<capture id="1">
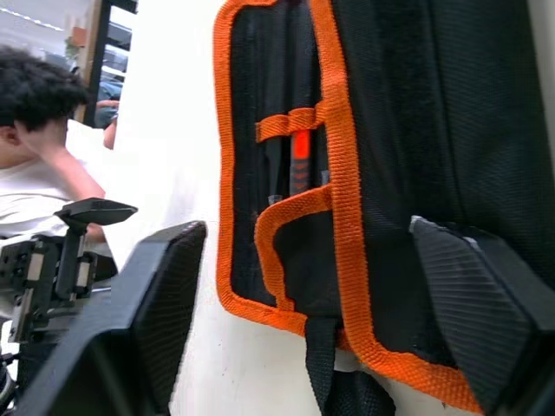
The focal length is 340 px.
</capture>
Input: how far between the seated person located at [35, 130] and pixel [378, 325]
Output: 97.6 cm
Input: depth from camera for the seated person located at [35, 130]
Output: 82.3 cm
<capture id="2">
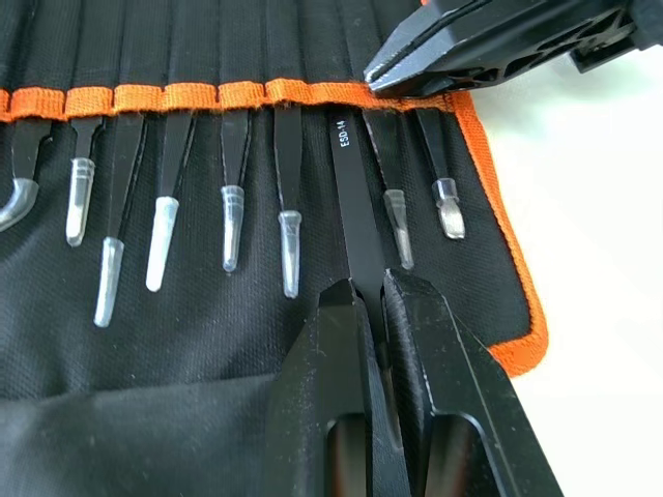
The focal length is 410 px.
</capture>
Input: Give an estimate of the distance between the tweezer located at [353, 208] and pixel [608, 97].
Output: 12.5 cm
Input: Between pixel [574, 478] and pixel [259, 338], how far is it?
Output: 9.2 cm
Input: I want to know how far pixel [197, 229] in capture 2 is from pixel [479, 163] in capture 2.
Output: 9.4 cm
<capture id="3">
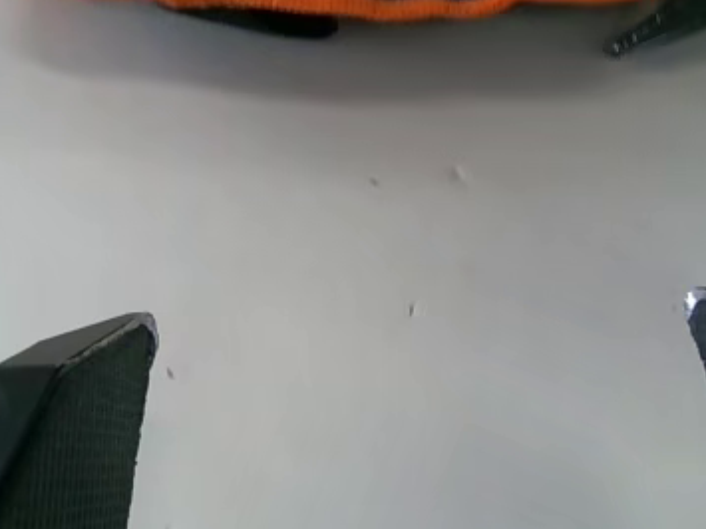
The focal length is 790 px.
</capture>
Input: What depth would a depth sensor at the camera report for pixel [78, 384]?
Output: 7.6 cm
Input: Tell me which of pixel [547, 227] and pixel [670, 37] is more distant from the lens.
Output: Pixel [670, 37]
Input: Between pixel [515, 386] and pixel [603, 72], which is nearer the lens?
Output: Pixel [515, 386]
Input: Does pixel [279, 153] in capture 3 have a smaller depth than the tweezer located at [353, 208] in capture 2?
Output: No
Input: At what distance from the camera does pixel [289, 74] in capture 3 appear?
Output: 17.7 cm
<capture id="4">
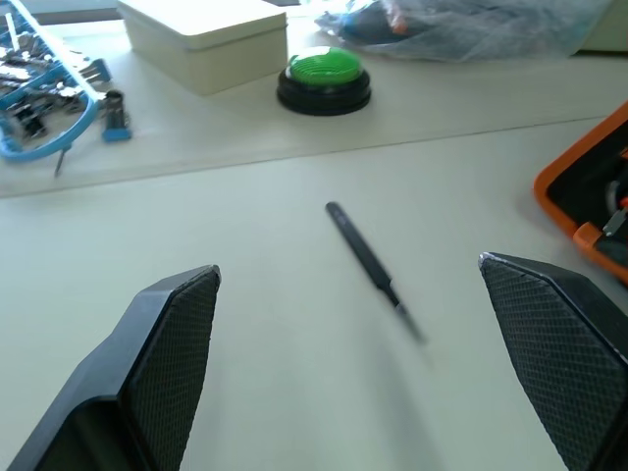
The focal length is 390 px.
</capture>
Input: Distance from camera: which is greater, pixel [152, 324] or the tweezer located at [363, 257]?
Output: The tweezer located at [363, 257]
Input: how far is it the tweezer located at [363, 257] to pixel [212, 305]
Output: 12.4 cm
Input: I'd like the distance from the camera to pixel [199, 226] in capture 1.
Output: 9.8 cm
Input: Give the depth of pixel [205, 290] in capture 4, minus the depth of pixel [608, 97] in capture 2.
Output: -7.0 cm
